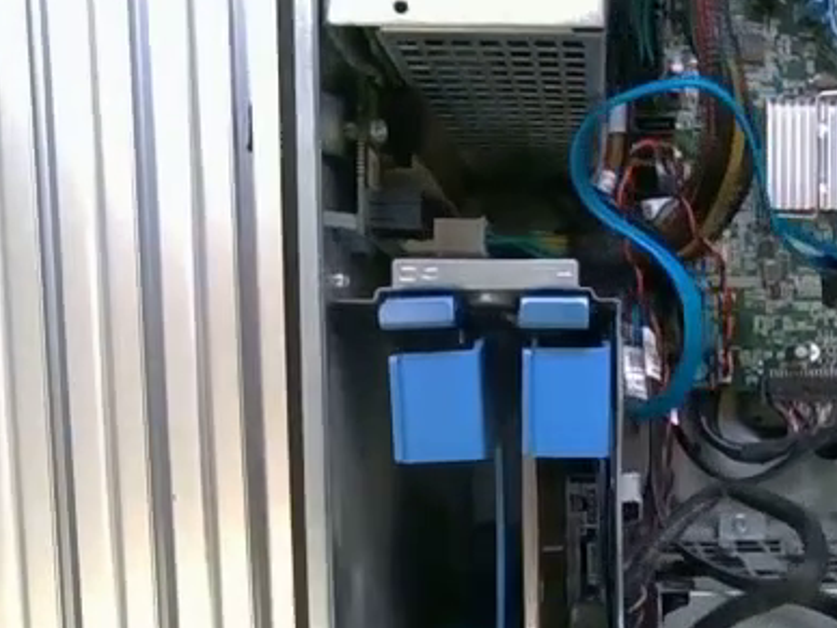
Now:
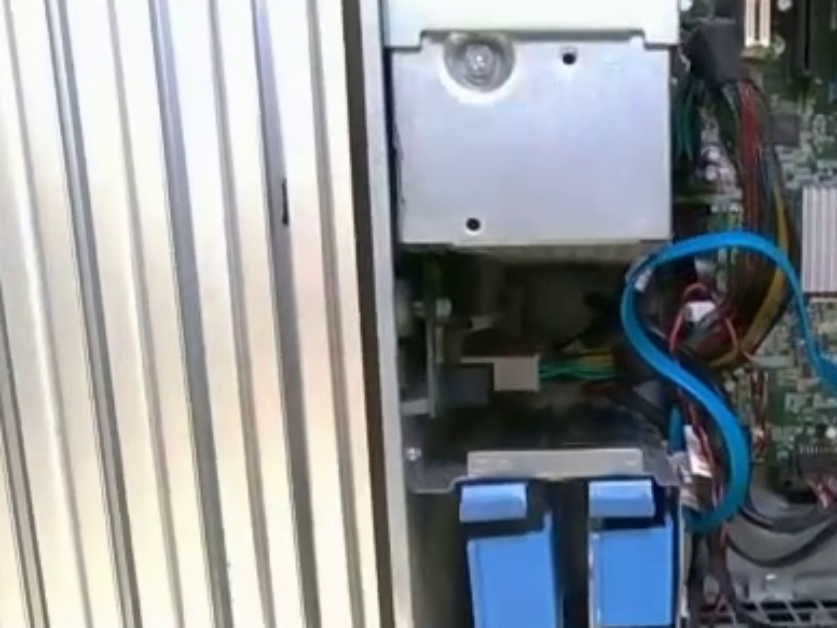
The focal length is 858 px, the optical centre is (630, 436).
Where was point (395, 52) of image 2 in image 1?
out of view
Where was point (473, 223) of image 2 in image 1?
[400, 5]
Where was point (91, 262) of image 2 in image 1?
[50, 175]
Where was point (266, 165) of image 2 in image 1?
[232, 83]
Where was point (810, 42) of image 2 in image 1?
out of view
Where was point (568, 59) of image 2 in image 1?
out of view
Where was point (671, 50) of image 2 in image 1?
out of view
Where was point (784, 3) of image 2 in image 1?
out of view
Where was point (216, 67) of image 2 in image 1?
out of view
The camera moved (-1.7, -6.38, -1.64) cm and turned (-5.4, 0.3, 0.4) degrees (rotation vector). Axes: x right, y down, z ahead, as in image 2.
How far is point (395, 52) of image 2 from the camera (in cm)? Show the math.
In image 1: out of view, so can't triangulate
Estimated depth ≈ 18.7 cm
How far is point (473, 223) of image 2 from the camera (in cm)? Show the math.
In image 1: (400, 5)
Lens distortion: small
Corrected for the turn = (400, 5) rotated by (5.4, -0.3, -0.4) degrees = (379, -101)
Disparity in y = -101 - 223 = -324 px
Pixels from centre = -101 - 436 = -537 px
Depth = (focal length × move down - pixels from centre × move ahead) / disparity = (858 × (-6.38) - (-537) × (-1.64)) / (-324) = (-5474.04 - 880.68) / (-324) = -6354.72 / (-324) = 19.6 cm
